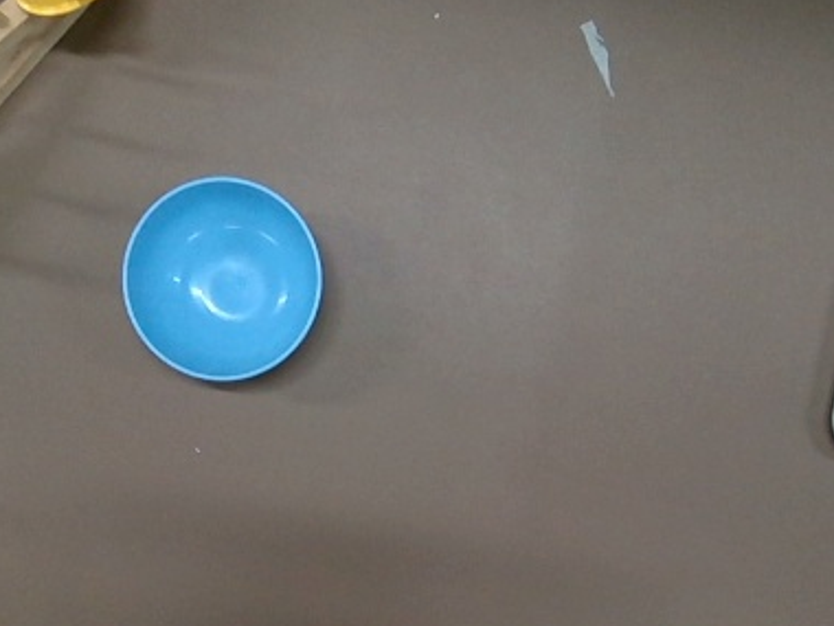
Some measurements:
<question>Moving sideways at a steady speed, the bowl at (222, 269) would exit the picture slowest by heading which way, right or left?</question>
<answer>right</answer>
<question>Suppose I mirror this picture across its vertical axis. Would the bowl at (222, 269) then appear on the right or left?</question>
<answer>right</answer>
